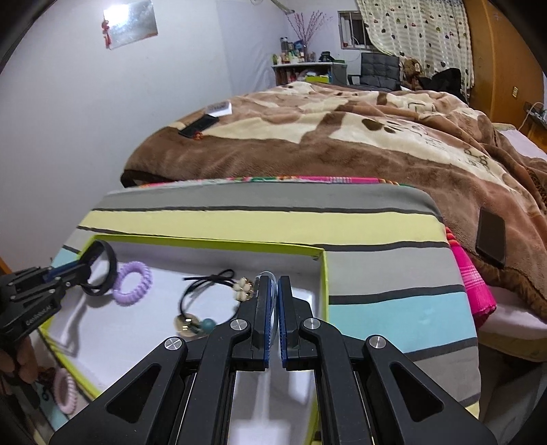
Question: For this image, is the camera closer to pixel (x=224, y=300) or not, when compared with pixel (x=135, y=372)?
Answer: nope

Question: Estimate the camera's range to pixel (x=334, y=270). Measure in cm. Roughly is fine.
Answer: 17 cm

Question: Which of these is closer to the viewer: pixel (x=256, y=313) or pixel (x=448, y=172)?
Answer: pixel (x=256, y=313)

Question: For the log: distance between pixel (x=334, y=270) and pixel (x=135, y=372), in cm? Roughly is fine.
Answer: 16 cm

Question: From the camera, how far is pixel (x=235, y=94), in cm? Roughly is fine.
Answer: 168 cm

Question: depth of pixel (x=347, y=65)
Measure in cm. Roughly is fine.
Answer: 172 cm

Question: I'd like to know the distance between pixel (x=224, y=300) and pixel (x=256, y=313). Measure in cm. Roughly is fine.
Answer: 8 cm

